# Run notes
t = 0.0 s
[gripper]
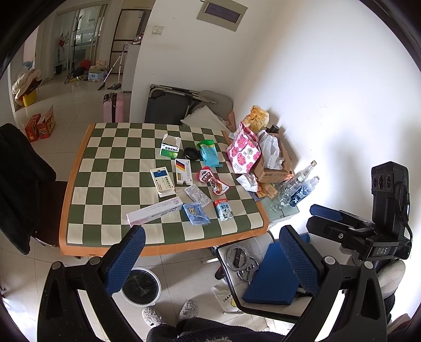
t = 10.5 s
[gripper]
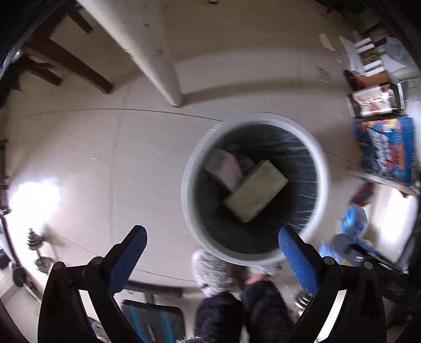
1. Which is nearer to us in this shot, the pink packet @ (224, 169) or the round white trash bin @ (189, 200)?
the round white trash bin
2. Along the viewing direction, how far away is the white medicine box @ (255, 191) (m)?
0.346 meters
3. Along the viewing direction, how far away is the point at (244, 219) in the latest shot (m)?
0.357 meters
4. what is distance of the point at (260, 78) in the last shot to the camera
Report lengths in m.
0.451 meters
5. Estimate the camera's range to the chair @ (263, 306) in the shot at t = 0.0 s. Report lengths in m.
0.561 meters
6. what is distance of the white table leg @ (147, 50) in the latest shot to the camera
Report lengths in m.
0.147 meters
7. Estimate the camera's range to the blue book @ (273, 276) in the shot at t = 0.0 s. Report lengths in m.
0.691 meters
